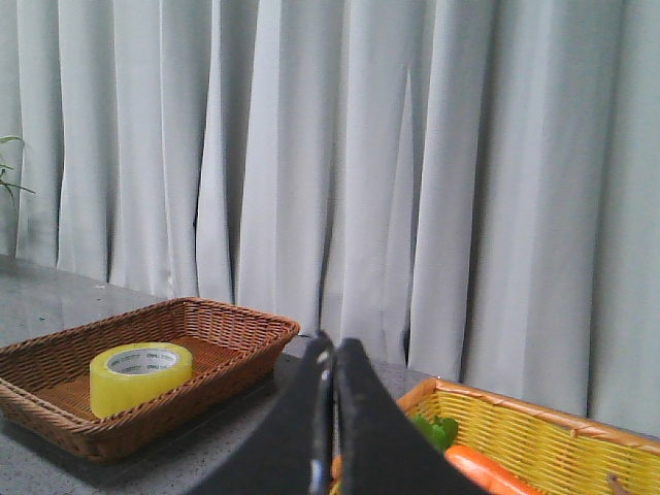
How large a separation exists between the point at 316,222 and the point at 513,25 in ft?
1.273

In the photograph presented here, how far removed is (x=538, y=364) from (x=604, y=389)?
0.268 ft

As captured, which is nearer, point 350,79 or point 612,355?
point 612,355

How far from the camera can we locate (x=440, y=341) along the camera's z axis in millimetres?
717

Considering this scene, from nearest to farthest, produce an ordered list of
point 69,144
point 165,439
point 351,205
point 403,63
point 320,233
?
point 165,439 → point 403,63 → point 351,205 → point 320,233 → point 69,144

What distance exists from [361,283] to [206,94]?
1.463 ft

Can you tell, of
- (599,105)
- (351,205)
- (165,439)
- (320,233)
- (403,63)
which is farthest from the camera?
(320,233)

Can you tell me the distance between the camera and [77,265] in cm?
113.1

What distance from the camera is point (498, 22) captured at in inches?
25.35

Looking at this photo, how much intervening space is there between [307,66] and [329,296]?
36.2cm

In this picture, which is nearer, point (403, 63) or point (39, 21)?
point (403, 63)

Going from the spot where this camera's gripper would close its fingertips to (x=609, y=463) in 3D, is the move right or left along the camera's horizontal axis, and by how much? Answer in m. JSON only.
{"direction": "right", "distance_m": 0.250}

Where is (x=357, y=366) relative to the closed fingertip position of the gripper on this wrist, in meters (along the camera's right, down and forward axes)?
(0.004, -0.007, -0.022)

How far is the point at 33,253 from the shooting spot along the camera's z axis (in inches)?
48.01

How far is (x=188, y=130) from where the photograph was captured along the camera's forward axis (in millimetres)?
898

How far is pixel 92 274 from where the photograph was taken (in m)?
1.114

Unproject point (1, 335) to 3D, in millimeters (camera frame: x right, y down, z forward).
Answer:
(-511, 152, 783)

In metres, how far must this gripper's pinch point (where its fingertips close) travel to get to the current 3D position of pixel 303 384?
0.029

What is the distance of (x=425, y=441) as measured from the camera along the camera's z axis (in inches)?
2.85

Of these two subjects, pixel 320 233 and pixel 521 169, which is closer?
pixel 521 169

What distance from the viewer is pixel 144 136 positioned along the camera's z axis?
0.958m

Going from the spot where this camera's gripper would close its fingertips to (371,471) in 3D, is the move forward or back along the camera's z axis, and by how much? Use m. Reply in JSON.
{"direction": "back", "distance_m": 0.052}

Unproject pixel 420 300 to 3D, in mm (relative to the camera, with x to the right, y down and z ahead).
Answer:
(122, 90, 714)

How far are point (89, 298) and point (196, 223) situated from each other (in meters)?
0.264

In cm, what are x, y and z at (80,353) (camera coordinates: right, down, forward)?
(-32.5, 14.9, 65.4)

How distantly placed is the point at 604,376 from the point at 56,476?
621 mm

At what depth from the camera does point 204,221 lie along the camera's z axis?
903 millimetres
